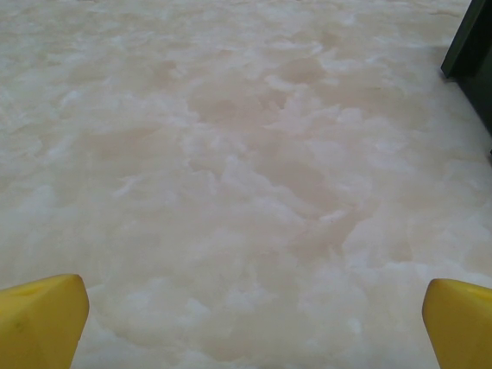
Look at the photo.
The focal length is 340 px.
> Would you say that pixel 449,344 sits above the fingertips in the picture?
No.
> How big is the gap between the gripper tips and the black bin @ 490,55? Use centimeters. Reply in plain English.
Right now, the black bin @ 490,55 is 22.6 cm from the gripper tips.
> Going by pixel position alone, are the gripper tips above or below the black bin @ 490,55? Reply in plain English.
The gripper tips appear below the black bin @ 490,55 in the photo.
